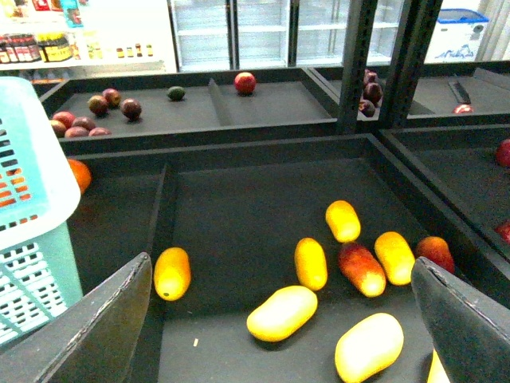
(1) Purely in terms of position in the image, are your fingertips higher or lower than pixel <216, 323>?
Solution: higher
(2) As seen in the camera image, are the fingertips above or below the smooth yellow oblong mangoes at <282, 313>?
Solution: above
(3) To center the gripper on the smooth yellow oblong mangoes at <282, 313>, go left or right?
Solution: right
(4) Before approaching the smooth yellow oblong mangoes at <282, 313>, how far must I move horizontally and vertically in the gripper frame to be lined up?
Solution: 1.3in right, 13.3in down
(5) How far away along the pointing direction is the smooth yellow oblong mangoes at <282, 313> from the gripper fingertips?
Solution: 10.3in
